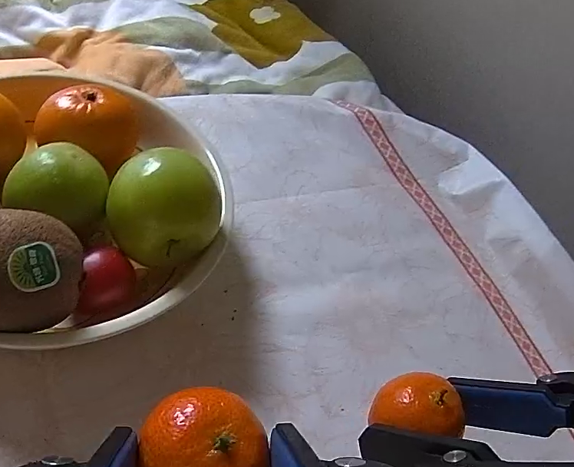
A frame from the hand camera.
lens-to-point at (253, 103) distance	44 cm
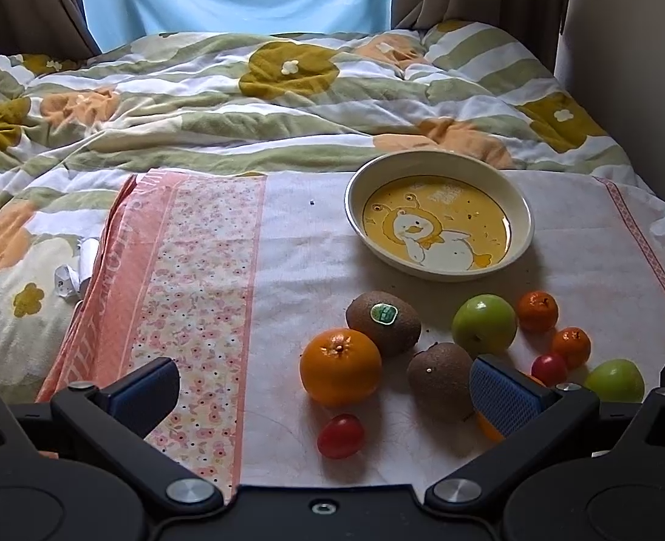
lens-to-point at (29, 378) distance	59 cm
